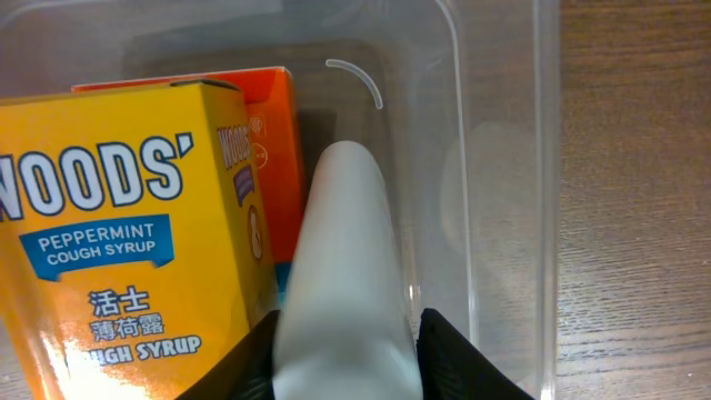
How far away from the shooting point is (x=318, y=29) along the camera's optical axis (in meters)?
0.157

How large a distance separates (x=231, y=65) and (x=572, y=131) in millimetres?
166

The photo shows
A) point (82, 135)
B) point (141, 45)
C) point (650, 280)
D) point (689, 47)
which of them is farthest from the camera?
point (650, 280)

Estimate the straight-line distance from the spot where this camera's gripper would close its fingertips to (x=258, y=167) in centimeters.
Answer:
6.2

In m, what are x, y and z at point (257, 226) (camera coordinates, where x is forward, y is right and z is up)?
(0.107, -0.029, -0.008)

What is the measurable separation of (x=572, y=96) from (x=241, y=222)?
17.0 centimetres

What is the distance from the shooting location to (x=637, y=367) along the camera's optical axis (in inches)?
8.47

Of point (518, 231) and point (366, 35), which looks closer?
point (366, 35)

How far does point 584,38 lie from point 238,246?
0.604 feet

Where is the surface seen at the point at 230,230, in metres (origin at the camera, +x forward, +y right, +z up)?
(0.083, -0.029, -0.007)

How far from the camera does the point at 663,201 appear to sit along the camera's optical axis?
0.193m

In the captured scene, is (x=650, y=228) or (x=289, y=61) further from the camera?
(x=650, y=228)

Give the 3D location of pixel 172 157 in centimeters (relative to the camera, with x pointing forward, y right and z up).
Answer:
(7.7, -3.9, 0.9)

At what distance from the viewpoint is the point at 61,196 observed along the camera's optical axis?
2.99 inches

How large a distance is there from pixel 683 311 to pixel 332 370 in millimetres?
244

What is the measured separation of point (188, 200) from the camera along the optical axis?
0.260 feet

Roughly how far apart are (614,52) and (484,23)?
0.224 ft

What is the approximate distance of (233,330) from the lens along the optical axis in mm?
87

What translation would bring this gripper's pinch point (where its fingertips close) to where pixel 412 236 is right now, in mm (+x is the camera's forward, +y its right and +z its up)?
(87, 29, 16)

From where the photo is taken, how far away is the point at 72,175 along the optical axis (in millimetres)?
75

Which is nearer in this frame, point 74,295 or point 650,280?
point 74,295

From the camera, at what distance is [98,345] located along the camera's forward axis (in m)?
0.084

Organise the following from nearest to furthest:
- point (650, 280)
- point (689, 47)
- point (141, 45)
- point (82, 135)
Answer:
point (82, 135) < point (141, 45) < point (689, 47) < point (650, 280)

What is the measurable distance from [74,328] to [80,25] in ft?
0.444

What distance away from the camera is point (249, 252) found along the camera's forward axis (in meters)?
0.094

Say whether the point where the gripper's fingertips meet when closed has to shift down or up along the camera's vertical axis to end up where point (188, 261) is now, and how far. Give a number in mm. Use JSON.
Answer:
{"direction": "up", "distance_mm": 20}

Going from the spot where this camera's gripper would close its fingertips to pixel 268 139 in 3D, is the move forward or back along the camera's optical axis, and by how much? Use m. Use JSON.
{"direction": "forward", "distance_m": 0.027}
